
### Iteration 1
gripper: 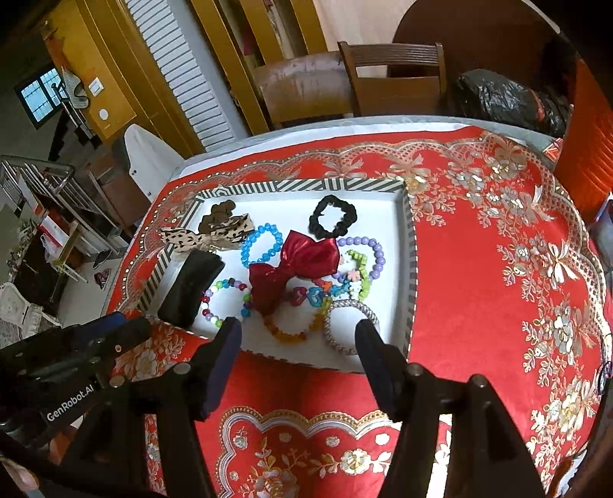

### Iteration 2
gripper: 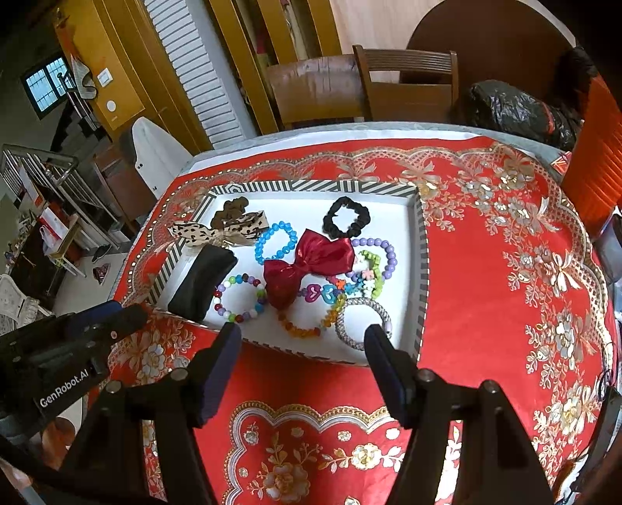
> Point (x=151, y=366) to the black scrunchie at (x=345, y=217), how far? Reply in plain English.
The real-world distance between point (x=151, y=366) and the black scrunchie at (x=345, y=217) is approximately 33.9 centimetres.
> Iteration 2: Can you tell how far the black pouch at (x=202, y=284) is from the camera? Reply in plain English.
The black pouch at (x=202, y=284) is at a depth of 27.9 centimetres.
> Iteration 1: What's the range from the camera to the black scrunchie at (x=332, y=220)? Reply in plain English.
Seen from the camera, the black scrunchie at (x=332, y=220) lies at a depth of 29.8 centimetres.
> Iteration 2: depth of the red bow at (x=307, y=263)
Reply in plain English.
The z-distance from the camera to the red bow at (x=307, y=263) is 26.3 centimetres.
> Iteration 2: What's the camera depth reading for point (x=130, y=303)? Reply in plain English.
The camera depth at point (x=130, y=303) is 32.9 centimetres.
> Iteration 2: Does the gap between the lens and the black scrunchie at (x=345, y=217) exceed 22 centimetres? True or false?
true
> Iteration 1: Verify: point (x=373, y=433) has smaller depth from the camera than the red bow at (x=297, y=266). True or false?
true
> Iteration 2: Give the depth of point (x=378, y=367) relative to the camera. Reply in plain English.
Relative to the camera, point (x=378, y=367) sits at a depth of 9.5 centimetres.
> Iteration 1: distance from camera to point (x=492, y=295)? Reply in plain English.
Point (x=492, y=295) sits 18.8 centimetres from the camera.
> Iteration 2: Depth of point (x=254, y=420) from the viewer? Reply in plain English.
The estimated depth of point (x=254, y=420) from the camera is 20.0 centimetres.
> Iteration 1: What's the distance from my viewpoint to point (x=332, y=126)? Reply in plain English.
The range from the camera to point (x=332, y=126) is 45.5 centimetres.
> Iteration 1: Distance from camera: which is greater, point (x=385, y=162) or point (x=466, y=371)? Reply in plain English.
Between point (x=385, y=162) and point (x=466, y=371), the greater distance from the camera belongs to point (x=385, y=162).
